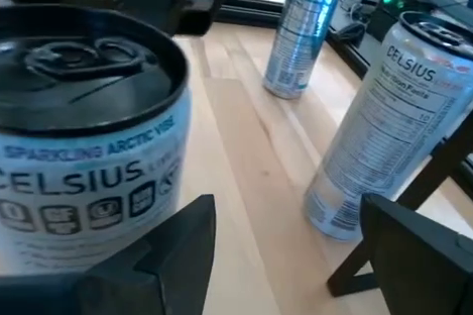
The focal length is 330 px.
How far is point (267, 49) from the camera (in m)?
0.479
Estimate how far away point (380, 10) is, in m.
3.178
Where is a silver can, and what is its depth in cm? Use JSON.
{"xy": [310, 4], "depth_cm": 32.5}
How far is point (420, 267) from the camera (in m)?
0.071
